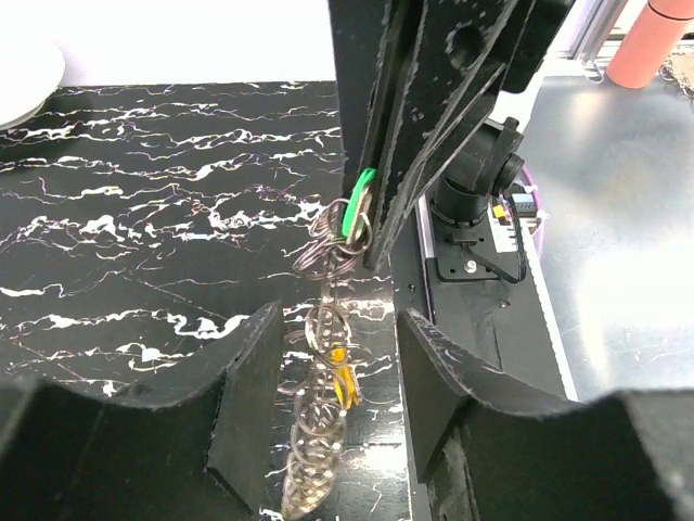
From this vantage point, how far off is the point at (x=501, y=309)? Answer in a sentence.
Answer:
The camera sees the point at (x=501, y=309) at a depth of 45.3 centimetres.
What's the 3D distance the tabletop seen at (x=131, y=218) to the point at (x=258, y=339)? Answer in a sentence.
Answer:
The distance of the tabletop seen at (x=131, y=218) from the point at (x=258, y=339) is about 48.0 centimetres.
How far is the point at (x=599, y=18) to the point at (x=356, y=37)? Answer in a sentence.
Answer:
The real-world distance between the point at (x=599, y=18) and the point at (x=356, y=37) is approximately 70.3 centimetres.
